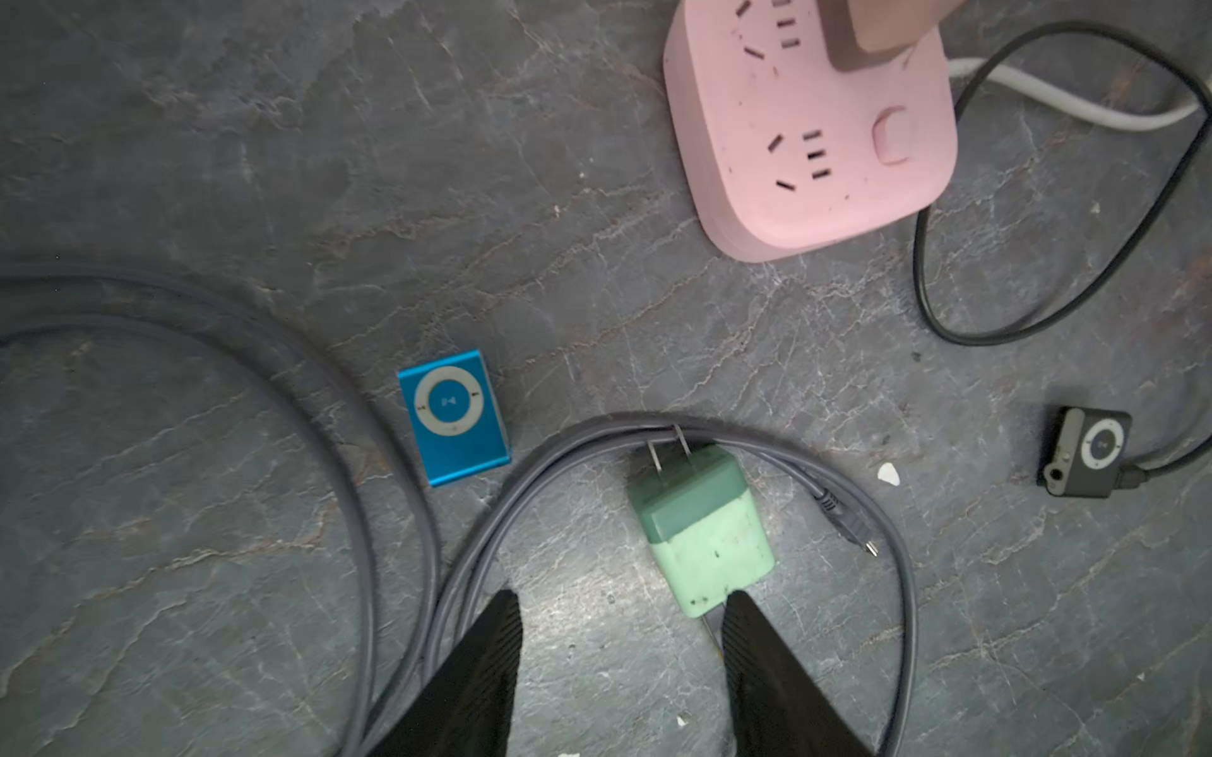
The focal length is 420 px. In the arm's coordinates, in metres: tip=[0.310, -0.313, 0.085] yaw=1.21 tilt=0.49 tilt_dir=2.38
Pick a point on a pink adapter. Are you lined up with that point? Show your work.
Pink adapter: pixel (818, 151)
Where the gripper would land: (577, 507)
Gap right in the image ≈ 0.079 m
Gap up in the image ≈ 0.122 m
Image right, in the arm's axes = (cos(yaw), sin(yaw)) = (cos(1.21), sin(1.21)) = (0.353, 0.936)
Image up, in the arm's axes = (-sin(yaw), cos(yaw)) = (-0.936, 0.353)
Move = gap right × image right + gap up × image up = 0.079 × (0.353, 0.936) + 0.122 × (-0.936, 0.353) = (-0.086, 0.117) m
Target = tip + move = (0.310, -0.313) + (-0.086, 0.117) = (0.224, -0.196) m
Length of the move = √((-0.086)² + 0.117²) = 0.145 m
Lined up (within 0.02 m)? 0.145 ≥ 0.02, so no
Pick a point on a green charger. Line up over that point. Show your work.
Green charger: pixel (692, 500)
Where the gripper would land: (577, 507)
Gap right in the image ≈ 0.036 m
Gap up in the image ≈ 0.008 m
Image right, in the arm's axes = (cos(yaw), sin(yaw)) = (cos(1.21), sin(1.21)) = (0.353, 0.936)
Image up, in the arm's axes = (-sin(yaw), cos(yaw)) = (-0.936, 0.353)
Move = gap right × image right + gap up × image up = 0.036 × (0.353, 0.936) + 0.008 × (-0.936, 0.353) = (0.005, 0.037) m
Target = tip + move = (0.310, -0.313) + (0.005, 0.037) = (0.315, -0.276) m
Length of the move = √(0.005² + 0.037²) = 0.037 m
Lined up before the move (within 0.02 m)? 0.037 ≥ 0.02, so no
